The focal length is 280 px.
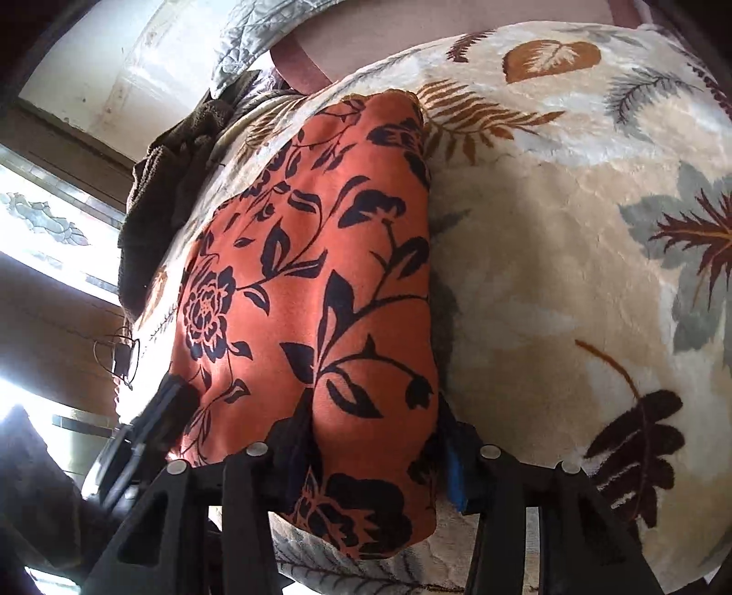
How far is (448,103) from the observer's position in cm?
18.2

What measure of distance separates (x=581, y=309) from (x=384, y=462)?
0.097m

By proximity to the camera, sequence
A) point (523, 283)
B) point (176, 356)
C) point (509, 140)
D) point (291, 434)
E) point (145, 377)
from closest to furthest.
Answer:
1. point (291, 434)
2. point (523, 283)
3. point (509, 140)
4. point (176, 356)
5. point (145, 377)

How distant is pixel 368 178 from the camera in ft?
0.371

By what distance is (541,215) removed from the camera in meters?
0.115

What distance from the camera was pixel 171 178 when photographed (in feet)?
1.442

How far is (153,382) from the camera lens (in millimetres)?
301

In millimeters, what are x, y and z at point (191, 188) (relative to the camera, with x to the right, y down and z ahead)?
(-384, -284, 461)

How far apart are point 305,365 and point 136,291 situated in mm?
583

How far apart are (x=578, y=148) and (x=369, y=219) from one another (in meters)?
0.146

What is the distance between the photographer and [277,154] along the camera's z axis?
0.583 feet

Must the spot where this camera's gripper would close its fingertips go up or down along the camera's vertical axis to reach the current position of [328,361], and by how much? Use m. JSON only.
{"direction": "up", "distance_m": 0.023}

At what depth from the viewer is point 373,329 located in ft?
0.305

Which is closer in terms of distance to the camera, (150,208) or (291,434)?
(291,434)

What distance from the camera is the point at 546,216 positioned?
0.372 feet

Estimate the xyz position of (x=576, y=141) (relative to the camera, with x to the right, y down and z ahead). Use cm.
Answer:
(13.0, -11.5, 11.5)

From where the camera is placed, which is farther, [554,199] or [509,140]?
[509,140]

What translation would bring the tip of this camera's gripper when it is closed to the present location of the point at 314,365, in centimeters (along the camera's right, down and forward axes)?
(-2.2, -2.0, -2.7)

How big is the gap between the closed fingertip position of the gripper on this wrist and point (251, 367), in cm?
6.2

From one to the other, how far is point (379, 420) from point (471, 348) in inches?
2.15

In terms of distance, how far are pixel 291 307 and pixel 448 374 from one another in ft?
0.250

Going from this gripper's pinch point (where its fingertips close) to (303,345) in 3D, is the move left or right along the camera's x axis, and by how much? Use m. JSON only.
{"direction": "left", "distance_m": 0.031}

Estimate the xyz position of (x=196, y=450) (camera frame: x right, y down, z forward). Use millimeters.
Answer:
(-107, 78, 135)

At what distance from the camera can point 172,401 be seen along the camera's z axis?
0.125m

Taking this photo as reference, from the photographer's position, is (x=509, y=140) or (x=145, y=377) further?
(x=145, y=377)

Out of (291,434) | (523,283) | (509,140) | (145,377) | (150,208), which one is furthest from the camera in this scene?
(150,208)

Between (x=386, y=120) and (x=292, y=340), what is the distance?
0.429 ft
